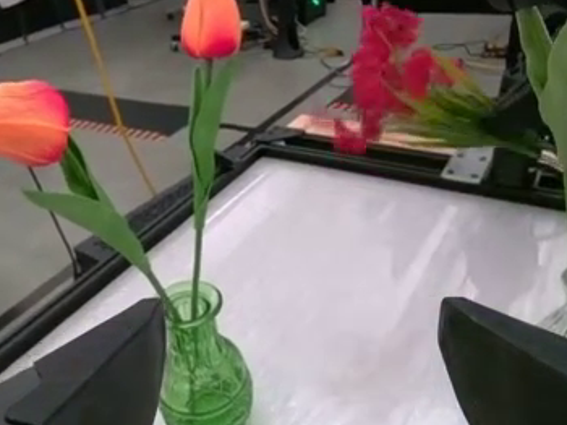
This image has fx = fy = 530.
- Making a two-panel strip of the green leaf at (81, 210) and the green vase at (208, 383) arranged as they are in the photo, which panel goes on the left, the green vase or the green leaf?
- the green leaf
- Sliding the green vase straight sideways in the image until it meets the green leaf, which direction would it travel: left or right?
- left
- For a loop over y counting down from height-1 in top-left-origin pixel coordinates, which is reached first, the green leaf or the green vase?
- the green vase
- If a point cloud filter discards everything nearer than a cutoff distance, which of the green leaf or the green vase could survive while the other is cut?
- the green vase
